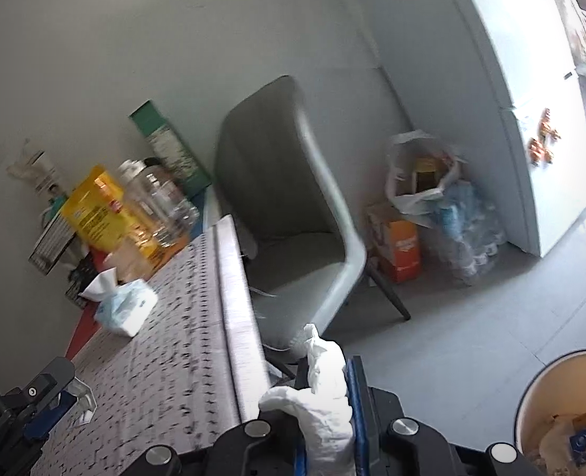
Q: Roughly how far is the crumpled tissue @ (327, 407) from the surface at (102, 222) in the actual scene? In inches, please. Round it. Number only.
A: 34
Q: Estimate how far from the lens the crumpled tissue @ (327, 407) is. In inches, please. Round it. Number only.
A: 3
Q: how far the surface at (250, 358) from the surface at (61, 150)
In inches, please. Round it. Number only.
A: 42
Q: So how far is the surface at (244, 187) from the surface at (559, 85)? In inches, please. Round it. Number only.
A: 43
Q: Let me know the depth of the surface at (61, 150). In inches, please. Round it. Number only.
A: 36
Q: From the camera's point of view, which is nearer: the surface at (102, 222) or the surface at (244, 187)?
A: surface at (102, 222)
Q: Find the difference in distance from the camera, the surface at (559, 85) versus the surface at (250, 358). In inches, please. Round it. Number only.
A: 14
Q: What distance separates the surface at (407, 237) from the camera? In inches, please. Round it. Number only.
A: 45
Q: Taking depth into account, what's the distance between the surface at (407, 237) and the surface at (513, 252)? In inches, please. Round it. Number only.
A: 17
